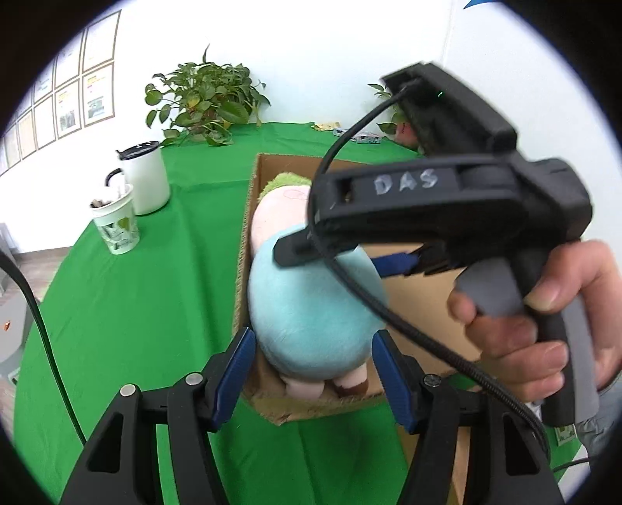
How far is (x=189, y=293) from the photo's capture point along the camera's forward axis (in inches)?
8.96

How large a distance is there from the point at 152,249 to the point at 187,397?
10.74 inches

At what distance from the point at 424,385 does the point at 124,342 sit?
24.8cm

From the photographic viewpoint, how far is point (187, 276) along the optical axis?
242 millimetres

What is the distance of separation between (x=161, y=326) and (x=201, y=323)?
0.142 ft

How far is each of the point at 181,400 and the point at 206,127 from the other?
852 mm

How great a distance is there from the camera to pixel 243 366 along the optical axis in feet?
0.312

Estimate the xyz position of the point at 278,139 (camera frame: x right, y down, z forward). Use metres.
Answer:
(-0.115, -0.432, 0.703)

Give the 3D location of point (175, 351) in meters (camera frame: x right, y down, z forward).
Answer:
(-0.124, 0.074, 0.180)

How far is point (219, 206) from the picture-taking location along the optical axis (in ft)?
1.166

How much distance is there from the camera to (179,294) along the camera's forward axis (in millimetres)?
225

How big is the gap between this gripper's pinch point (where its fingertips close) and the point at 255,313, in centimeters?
3.4

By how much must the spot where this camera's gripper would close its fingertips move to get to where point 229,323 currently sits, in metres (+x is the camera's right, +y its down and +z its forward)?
(-0.079, 0.016, 0.082)

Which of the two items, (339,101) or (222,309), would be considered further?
(339,101)

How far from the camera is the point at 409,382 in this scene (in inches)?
2.94

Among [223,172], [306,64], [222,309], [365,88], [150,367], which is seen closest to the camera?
[150,367]

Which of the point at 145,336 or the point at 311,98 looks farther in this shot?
the point at 311,98

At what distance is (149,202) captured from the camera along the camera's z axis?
32.6cm

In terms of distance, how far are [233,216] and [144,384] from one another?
25.9 cm

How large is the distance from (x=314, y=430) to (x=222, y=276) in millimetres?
183

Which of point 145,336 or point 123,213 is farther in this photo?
point 123,213

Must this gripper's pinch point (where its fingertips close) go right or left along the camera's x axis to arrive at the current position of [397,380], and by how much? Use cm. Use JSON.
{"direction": "right", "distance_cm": 3.2}

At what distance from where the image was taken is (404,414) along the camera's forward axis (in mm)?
68

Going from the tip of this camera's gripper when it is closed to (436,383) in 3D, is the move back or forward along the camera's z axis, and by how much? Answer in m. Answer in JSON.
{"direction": "back", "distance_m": 0.060}

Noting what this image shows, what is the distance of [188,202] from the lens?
1.169 feet

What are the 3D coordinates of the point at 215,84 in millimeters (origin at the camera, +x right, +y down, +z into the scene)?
(-345, -655, 602)

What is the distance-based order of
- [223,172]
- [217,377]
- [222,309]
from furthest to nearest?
[223,172] > [222,309] > [217,377]
